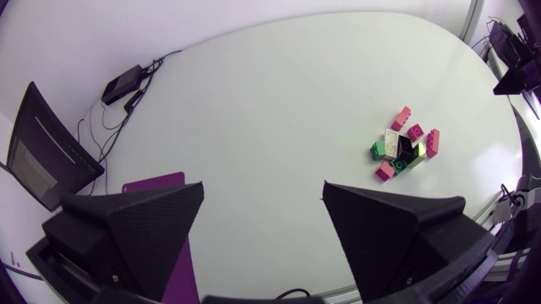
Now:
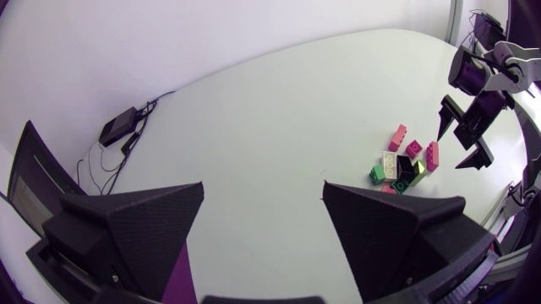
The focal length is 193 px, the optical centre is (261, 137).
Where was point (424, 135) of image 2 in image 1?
[427, 122]
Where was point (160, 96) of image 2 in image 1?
[166, 55]
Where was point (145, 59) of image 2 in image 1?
[154, 18]
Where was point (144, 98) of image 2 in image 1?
[150, 56]
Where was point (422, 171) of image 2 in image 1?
[421, 154]
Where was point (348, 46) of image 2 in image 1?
[362, 23]
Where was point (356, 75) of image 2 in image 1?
[367, 52]
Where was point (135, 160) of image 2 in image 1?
[138, 118]
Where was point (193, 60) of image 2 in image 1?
[204, 20]
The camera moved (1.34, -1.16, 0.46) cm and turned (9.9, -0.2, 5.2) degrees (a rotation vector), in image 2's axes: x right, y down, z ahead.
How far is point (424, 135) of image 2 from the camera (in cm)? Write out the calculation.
Same point in image 1: (427, 122)
Lens distortion: too large to triangulate
Estimated depth ≈ 35.9 cm
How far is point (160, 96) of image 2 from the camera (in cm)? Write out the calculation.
Same point in image 1: (166, 55)
Lens distortion: too large to triangulate
Estimated depth ≈ 78.4 cm
